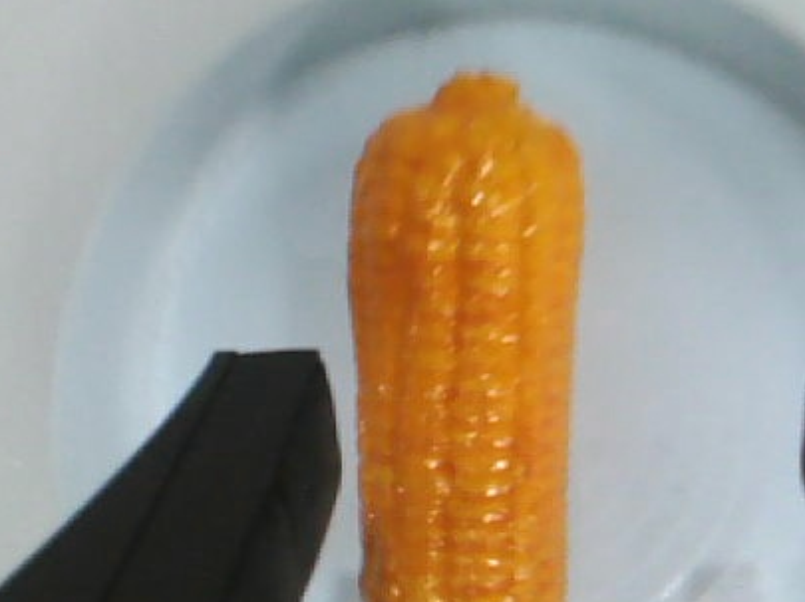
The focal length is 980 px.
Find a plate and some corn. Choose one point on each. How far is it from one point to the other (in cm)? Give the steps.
Plate: pixel (762, 227), depth ≈ 20.9 cm
Corn: pixel (466, 227), depth ≈ 16.5 cm
Offset in the image plane ≈ 6.0 cm
Depth offset = 20.9 - 16.5 = 4.4 cm
Straight-line distance = √(offset in the image plane² + depth offset²) = √(6.0² + 4.4²) = 7.4 cm
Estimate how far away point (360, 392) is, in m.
0.174
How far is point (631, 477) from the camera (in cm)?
21.0
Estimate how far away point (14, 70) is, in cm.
21.4
